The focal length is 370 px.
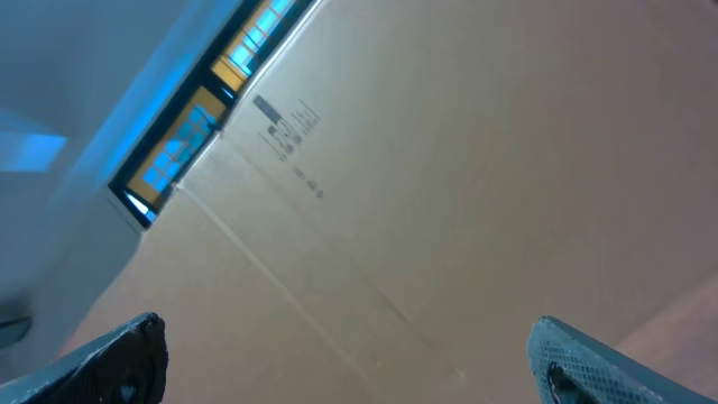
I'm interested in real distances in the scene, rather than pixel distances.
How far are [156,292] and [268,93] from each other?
484 millimetres

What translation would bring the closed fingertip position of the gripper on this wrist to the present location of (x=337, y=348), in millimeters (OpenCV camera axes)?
(-35, 243, 587)

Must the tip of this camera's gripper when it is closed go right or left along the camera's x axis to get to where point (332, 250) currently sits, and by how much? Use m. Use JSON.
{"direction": "left", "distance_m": 0.042}

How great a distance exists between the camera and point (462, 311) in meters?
0.620

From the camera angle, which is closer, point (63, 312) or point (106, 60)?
point (106, 60)

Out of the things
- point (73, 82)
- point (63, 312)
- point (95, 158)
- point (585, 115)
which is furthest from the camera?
point (63, 312)

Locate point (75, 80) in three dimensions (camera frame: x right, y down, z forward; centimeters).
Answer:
(-87.3, -37.5, 112.3)

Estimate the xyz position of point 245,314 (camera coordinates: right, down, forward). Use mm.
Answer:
(-220, 227, 723)

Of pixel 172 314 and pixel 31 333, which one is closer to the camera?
pixel 172 314

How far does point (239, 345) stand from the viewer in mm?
735

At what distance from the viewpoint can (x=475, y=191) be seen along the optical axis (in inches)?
23.72

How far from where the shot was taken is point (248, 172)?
0.690 m

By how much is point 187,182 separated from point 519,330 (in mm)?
668

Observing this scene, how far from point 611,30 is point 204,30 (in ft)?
4.332

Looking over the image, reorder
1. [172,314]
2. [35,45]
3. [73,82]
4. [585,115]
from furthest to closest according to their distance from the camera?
[73,82] > [35,45] > [172,314] > [585,115]

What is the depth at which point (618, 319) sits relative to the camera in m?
0.569

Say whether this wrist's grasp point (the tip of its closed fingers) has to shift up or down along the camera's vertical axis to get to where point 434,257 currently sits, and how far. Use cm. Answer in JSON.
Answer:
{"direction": "down", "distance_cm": 6.3}

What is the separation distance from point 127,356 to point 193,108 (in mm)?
1586

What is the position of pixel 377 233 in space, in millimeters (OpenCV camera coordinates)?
(38, 59, 643)

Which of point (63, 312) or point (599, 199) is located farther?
point (63, 312)

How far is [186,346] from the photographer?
76.6 cm

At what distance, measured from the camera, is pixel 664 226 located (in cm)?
54.5

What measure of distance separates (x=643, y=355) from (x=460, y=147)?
0.399m

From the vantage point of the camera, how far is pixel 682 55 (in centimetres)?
52.3

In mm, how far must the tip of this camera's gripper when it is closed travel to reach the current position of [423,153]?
546

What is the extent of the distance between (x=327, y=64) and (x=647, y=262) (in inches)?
23.84

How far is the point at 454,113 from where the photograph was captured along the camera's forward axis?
23.60 inches
